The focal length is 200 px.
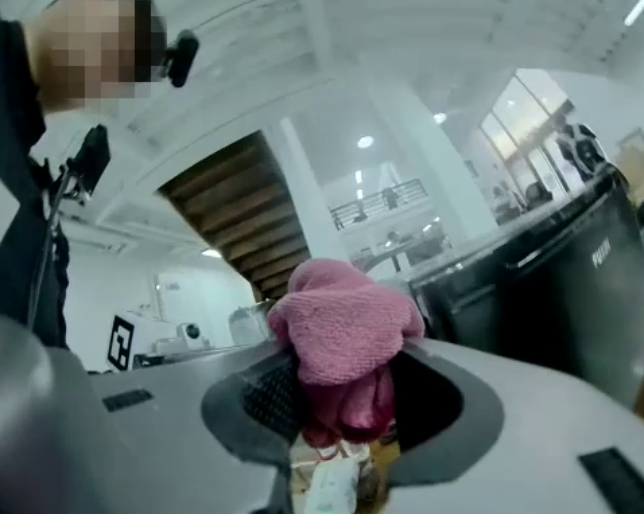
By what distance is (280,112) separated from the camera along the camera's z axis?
1.443 m

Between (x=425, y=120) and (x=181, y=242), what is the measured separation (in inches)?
135.12

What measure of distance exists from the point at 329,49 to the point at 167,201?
215.9 centimetres

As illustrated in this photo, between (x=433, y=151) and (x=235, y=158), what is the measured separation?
1.789 metres

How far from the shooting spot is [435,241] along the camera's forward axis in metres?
1.398

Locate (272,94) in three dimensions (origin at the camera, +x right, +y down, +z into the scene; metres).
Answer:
(-0.414, -1.231, 1.282)

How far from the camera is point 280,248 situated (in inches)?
110.98

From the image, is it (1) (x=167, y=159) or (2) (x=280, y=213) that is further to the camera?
(2) (x=280, y=213)

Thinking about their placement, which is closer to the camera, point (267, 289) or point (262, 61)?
point (262, 61)

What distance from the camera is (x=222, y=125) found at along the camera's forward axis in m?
1.375

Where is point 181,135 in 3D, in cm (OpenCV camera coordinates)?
(-124.4, -100.4, 141.4)

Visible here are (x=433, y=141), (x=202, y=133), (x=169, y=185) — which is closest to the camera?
(x=433, y=141)

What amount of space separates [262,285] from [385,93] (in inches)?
114.19

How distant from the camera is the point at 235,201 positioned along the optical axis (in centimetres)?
230.4

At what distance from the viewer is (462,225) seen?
964mm

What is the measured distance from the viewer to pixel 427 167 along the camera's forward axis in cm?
107.7

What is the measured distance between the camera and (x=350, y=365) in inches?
3.25

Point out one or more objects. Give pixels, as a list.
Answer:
- pink cloth (342,334)
- fridge (555,288)
